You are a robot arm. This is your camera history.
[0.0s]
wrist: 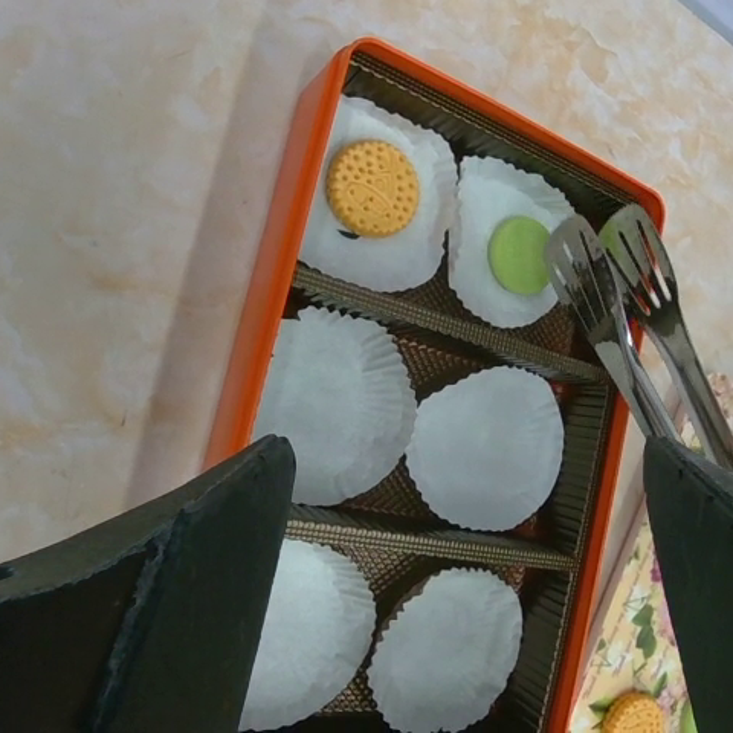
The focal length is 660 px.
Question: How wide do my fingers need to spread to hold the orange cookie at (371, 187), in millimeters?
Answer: 48mm

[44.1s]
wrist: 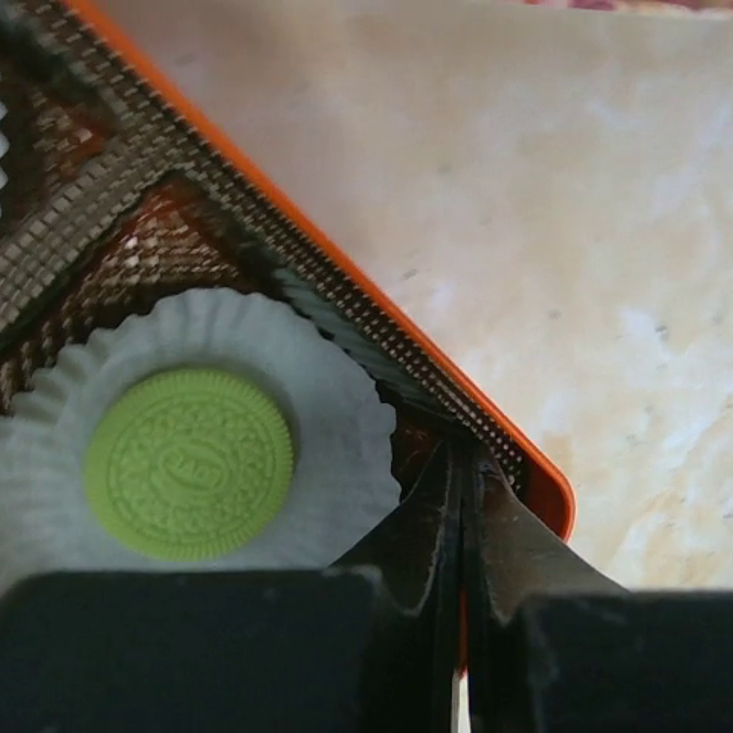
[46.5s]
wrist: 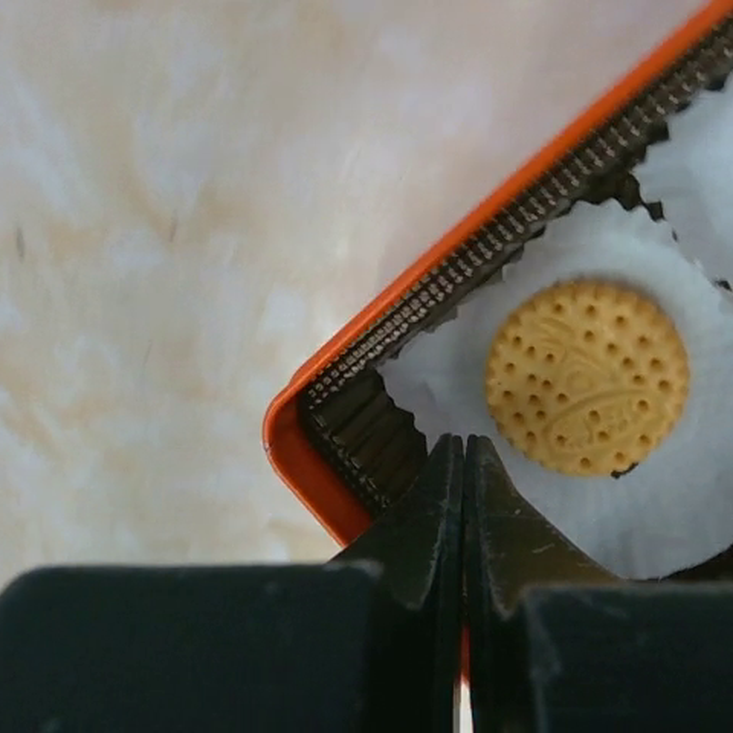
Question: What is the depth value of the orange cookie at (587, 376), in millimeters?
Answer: 161mm

